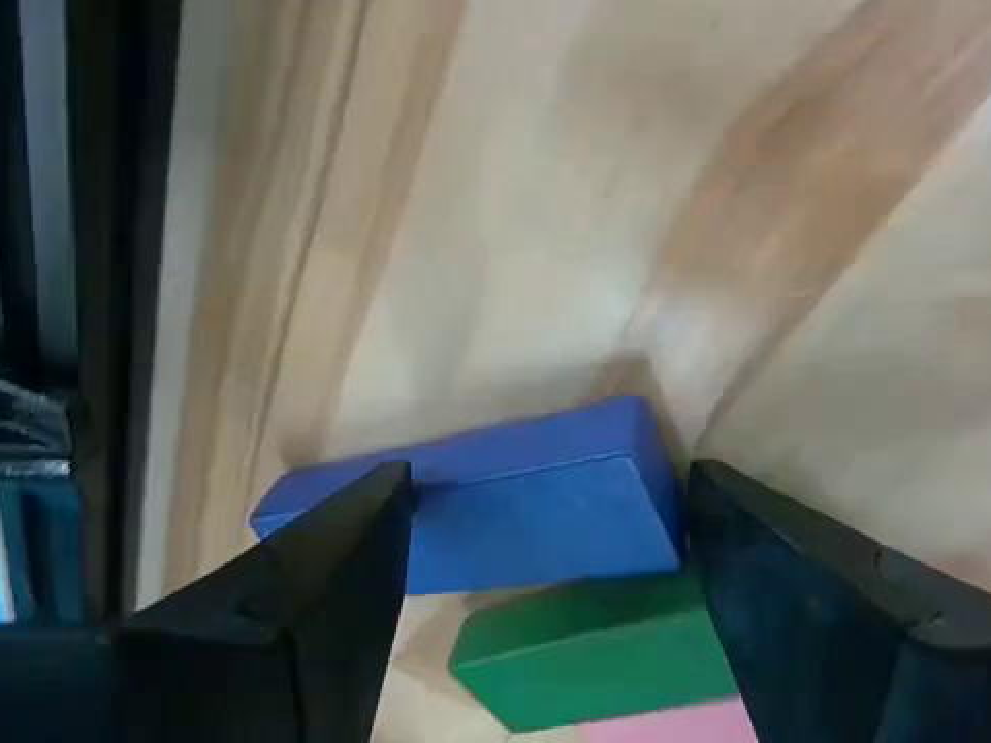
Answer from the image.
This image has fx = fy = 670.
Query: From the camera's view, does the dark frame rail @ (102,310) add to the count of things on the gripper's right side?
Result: No
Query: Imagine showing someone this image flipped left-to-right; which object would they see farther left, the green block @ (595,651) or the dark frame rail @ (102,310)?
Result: The green block
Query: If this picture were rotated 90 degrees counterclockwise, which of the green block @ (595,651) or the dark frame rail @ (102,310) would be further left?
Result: The dark frame rail
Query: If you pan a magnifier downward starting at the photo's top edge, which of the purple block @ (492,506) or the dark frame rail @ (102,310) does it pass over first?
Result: The dark frame rail
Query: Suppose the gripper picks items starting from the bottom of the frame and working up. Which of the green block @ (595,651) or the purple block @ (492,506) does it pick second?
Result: The purple block
